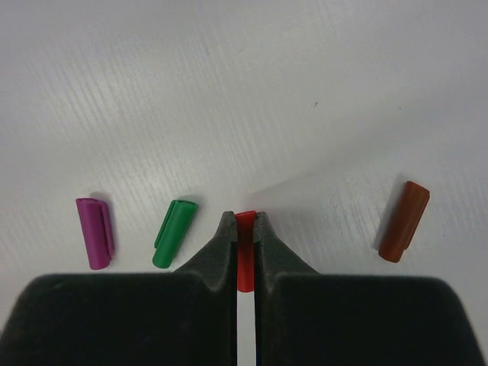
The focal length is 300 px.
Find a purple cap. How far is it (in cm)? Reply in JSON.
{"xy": [92, 210], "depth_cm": 16.5}
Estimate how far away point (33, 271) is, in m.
0.19
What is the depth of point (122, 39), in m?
0.15
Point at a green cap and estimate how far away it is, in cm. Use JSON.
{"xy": [181, 211], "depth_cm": 15.9}
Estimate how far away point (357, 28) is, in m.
0.14
